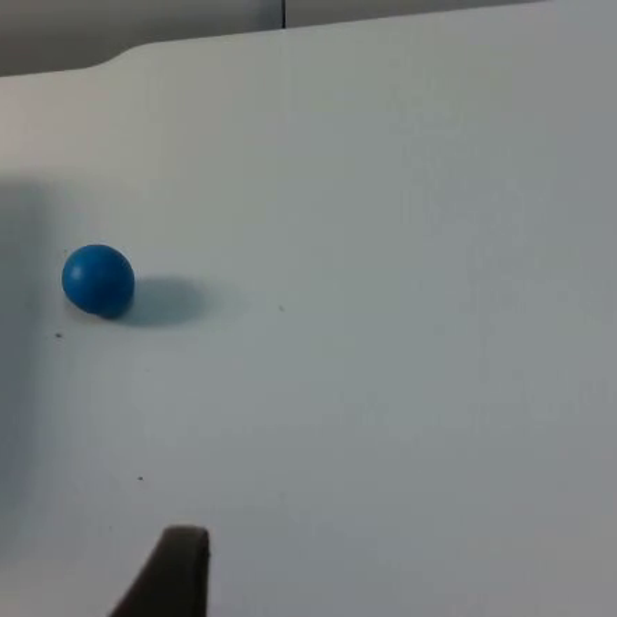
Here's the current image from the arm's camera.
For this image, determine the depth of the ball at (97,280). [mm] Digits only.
491
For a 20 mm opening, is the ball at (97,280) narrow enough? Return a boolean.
false
